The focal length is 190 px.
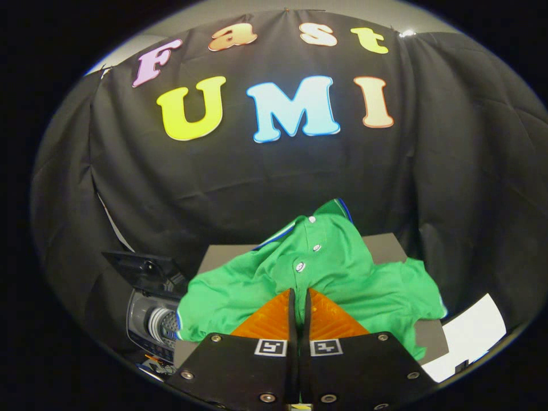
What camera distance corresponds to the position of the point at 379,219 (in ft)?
2.953

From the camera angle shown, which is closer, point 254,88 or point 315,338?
point 315,338

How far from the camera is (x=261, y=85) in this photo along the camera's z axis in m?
0.619

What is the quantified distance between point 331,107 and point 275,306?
2.594 ft

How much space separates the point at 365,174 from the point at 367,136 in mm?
206

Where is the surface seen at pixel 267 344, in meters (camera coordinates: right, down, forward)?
(-0.007, 0.072, 0.063)

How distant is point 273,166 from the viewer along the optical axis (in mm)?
784

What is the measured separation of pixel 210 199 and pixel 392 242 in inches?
29.70

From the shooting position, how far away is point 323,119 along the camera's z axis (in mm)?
669

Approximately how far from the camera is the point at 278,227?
91.1 centimetres

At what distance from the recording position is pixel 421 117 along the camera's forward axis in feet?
1.872

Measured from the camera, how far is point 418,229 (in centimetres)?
74.4

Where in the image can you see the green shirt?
(334, 274)

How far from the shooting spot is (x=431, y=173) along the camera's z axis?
2.013 feet

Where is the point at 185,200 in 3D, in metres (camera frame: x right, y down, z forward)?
(-0.422, -0.033, 0.821)

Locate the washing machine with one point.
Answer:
(154, 319)

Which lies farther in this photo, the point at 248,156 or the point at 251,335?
the point at 248,156

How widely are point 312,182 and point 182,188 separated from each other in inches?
23.45

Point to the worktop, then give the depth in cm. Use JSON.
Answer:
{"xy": [388, 246], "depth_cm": 29.7}

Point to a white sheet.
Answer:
(471, 337)

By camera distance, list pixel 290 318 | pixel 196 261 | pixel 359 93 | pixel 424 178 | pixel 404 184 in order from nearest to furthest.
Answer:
1. pixel 290 318
2. pixel 359 93
3. pixel 424 178
4. pixel 404 184
5. pixel 196 261
